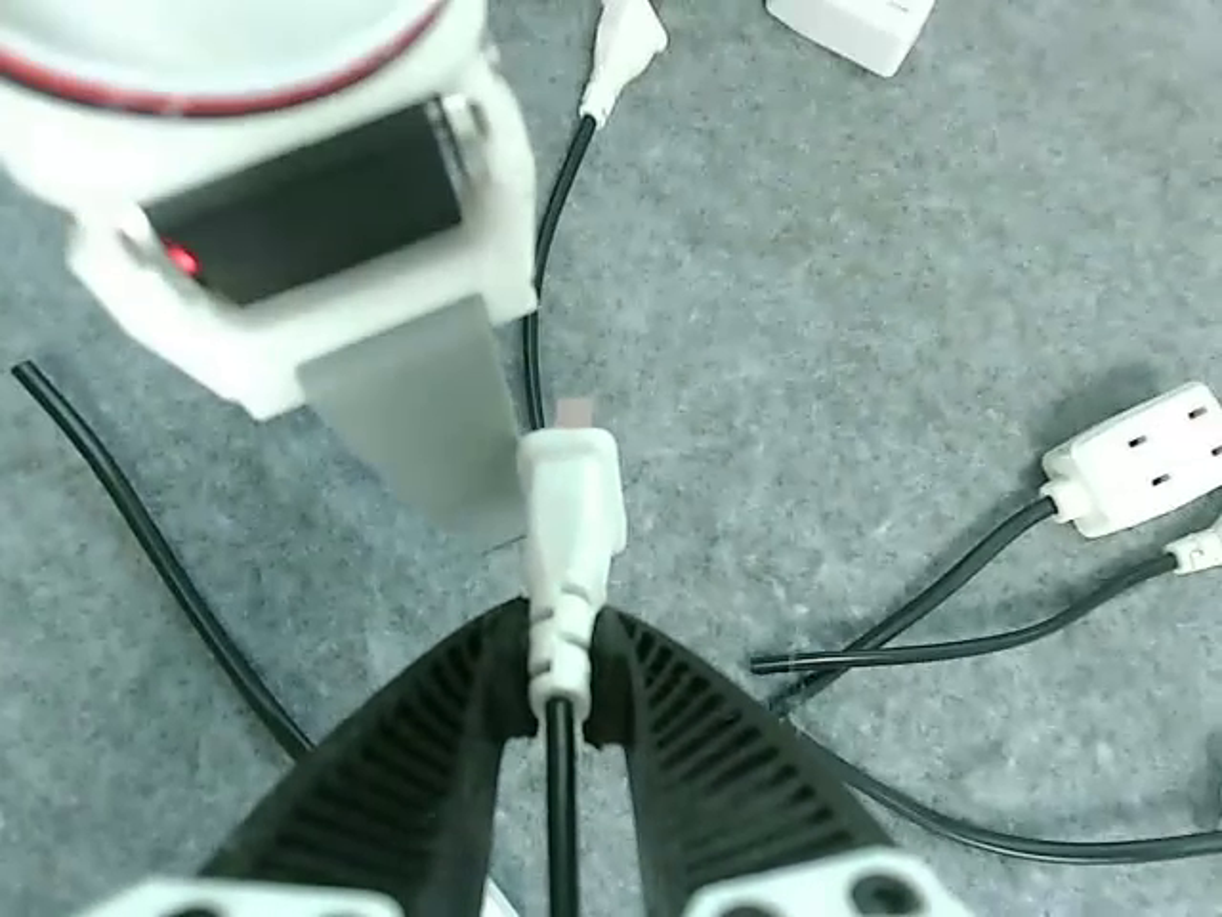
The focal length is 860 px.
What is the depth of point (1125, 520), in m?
0.235
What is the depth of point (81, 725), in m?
0.201
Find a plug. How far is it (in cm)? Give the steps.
Pixel: (1148, 459)
Edges: (1115, 416), (1162, 515)
Size in pixels = sqrt((1162 - 1115)^2 + (515 - 416)^2) = 110 px
Actual size ≈ 2.9 cm
Distance from the camera = focal length * actual size / size in pixels = 860 * 2.9 / 110 = 22.7 cm
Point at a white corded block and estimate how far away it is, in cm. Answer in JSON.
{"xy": [871, 33], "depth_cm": 26.8}
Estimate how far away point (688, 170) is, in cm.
26.2
